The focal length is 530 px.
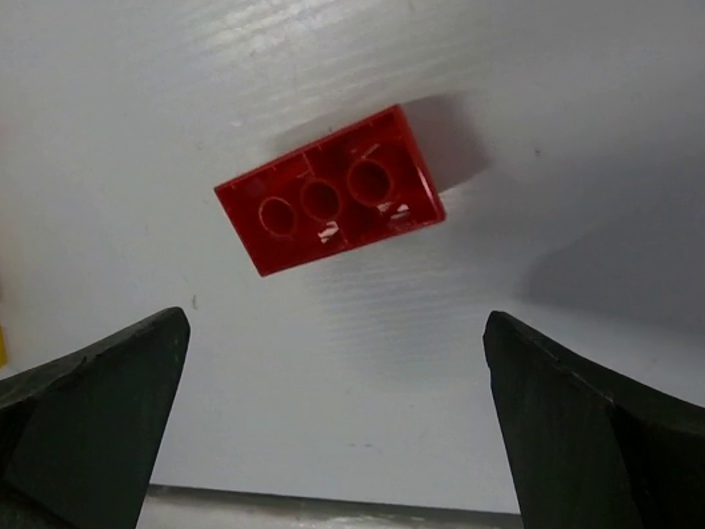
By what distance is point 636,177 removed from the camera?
0.13 metres

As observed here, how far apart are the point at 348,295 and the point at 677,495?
13.1 cm

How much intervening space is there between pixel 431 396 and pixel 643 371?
70mm

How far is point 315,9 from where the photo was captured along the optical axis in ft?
0.47

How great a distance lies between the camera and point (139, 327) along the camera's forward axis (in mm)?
126

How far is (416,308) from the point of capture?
17.6 centimetres

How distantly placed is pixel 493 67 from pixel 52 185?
184mm

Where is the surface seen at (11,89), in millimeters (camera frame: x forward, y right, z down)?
(202, -133, -68)

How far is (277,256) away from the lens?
0.16 metres

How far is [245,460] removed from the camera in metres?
0.25

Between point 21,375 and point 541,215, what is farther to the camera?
point 541,215

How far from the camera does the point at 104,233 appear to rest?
219 millimetres

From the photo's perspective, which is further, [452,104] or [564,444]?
[452,104]

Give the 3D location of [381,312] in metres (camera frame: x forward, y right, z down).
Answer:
(0.183, 0.010, 0.017)

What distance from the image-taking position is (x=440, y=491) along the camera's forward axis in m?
0.21

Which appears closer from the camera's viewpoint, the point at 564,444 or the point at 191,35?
the point at 564,444

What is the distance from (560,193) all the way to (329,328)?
94 mm
